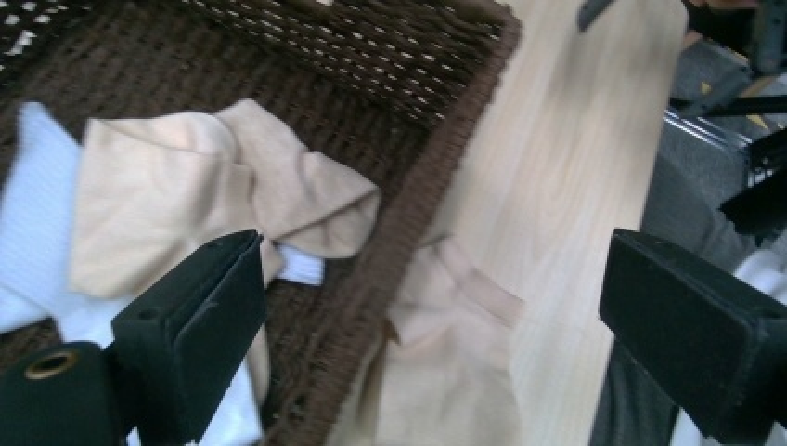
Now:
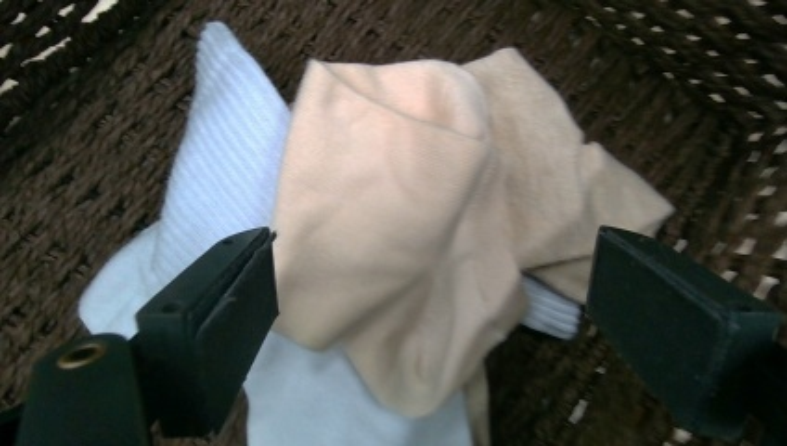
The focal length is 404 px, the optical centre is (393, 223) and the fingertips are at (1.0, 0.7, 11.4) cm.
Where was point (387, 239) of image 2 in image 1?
[152, 221]
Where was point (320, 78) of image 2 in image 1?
[98, 129]
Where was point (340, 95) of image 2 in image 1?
[116, 138]
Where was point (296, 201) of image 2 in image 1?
[87, 205]
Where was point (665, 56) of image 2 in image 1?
[371, 94]
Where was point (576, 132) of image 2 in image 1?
[298, 146]
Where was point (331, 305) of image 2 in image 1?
[116, 268]
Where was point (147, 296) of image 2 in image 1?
out of view
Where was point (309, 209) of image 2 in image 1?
[97, 209]
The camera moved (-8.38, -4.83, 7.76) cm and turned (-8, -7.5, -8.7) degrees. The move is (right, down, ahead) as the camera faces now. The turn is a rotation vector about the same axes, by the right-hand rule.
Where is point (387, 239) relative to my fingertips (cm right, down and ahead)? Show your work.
Match in image 1: (152, 221)
Lens distortion: small
With the camera's turn undone = (152, 221) rotated by (8, 7.5, 8.7) degrees = (223, 135)
Shift in x = 223 - 387 = -164 px
Pixels from centre = 223 - 393 = -170 px
Depth = (focal length * move right - pixels from centre * move ahead) / shift = (404 * (-8.38) - (-170) * 7.76) / (-164) = (-3385.52 - (-1319.2)) / (-164) = -2066.32 / (-164) = 12.6 cm
Right of the camera = (x - centre x) * depth / focal length = (387 - 393) * 12.6 / 404 = -0.2 cm
Down from the camera = (y - centre y) * depth / focal length = (239 - 223) * 12.6 / 404 = 0.5 cm
Offset = (right, down, depth) - fingertips = (-0.2, 0.5, 12.6) - (1.0, 0.7, 11.4) = (-1.2, -0.2, 1.2) cm
Between the fingers? maybe
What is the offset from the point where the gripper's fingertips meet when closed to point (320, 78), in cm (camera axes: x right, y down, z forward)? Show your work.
Match in image 1: (98, 129)
Lens distortion: small
With the camera's turn undone = (98, 129) rotated by (8, 7.5, 8.7) degrees = (181, 38)
Shift in x = 181 - 320 = -139 px
Pixels from centre = 181 - 393 = -212 px
Depth = (focal length * move right - pixels from centre * move ahead) / shift = (404 * (-8.38) - (-212) * 7.76) / (-139) = (-3385.52 - (-1645.12)) / (-139) = -1740.4 / (-139) = 12.5 cm
Right of the camera = (x - centre x) * depth / focal length = (320 - 393) * 12.5 / 404 = -2.3 cm
Down from the camera = (y - centre y) * depth / focal length = (78 - 223) * 12.5 / 404 = -4.5 cm
Offset = (right, down, depth) - fingertips = (-2.3, -4.5, 12.5) - (1.0, 0.7, 11.4) = (-3.3, -5.2, 1.1) cm
Between the fingers? no
